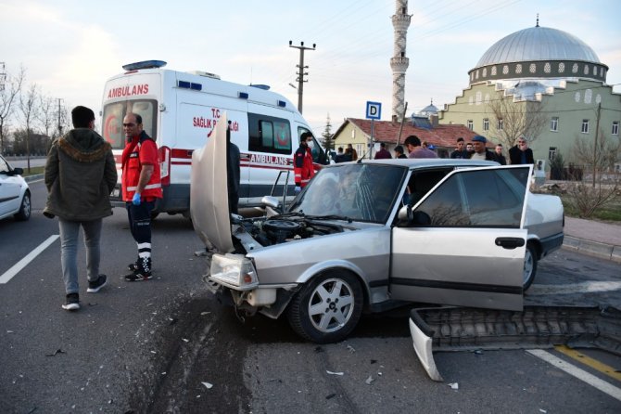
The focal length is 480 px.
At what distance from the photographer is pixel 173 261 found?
21.2 ft

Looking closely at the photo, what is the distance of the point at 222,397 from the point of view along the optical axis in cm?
295

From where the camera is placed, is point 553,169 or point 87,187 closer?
point 87,187

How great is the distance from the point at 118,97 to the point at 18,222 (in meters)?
3.22

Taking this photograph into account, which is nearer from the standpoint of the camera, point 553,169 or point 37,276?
point 37,276

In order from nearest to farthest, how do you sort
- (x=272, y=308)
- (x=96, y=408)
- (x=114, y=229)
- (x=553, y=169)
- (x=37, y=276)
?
(x=96, y=408), (x=272, y=308), (x=37, y=276), (x=114, y=229), (x=553, y=169)

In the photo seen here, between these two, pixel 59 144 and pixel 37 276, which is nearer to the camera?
pixel 59 144

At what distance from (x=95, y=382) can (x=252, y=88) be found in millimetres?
7577

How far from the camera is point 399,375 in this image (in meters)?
3.30

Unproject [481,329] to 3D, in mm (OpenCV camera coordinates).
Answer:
(1372, 978, 3828)

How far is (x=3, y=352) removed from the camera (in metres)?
3.49

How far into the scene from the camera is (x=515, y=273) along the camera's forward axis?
3.64 m

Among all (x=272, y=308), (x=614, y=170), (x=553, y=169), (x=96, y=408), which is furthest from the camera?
(x=553, y=169)

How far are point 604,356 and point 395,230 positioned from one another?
1.85 meters

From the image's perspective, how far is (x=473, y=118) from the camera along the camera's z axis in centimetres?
5825

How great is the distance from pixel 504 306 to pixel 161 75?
6.67 m

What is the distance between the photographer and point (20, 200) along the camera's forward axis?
8.99 metres

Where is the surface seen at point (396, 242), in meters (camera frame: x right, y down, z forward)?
(0.72, 0.30, 4.00)

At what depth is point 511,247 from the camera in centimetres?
369

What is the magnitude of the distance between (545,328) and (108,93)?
820cm

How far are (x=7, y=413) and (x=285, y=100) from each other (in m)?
8.80

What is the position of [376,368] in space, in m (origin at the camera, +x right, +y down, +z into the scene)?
(0.47, 1.15, 3.38)

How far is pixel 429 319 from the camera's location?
3.72m
